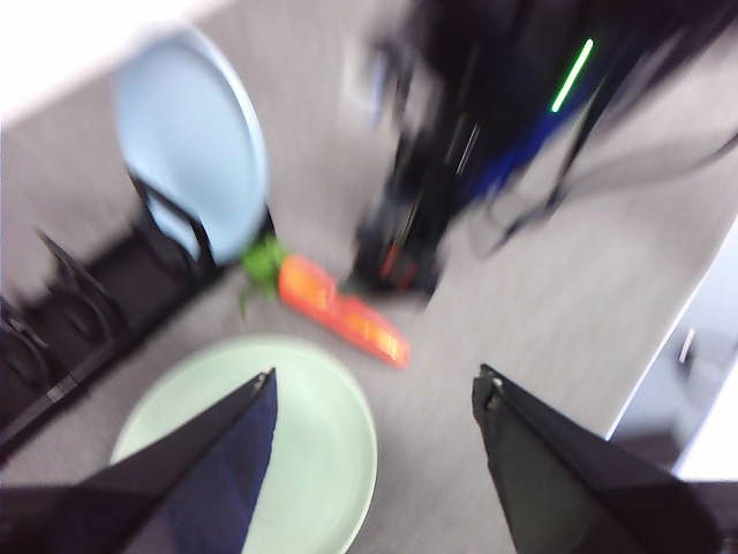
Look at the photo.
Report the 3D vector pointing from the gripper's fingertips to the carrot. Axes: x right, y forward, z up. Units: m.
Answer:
(-0.034, 0.343, -0.004)
